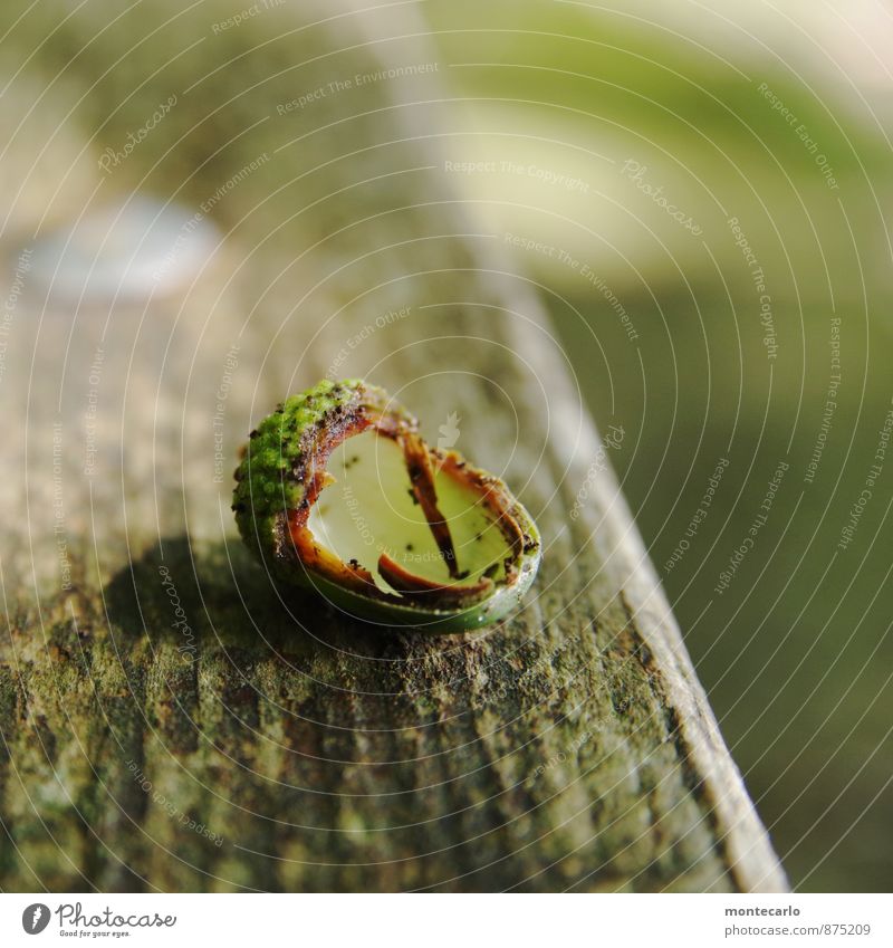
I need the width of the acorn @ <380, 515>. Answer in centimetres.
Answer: 1.3 cm
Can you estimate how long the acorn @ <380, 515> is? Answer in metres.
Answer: 0.020 m
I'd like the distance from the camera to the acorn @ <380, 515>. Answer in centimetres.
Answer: 9.1 cm
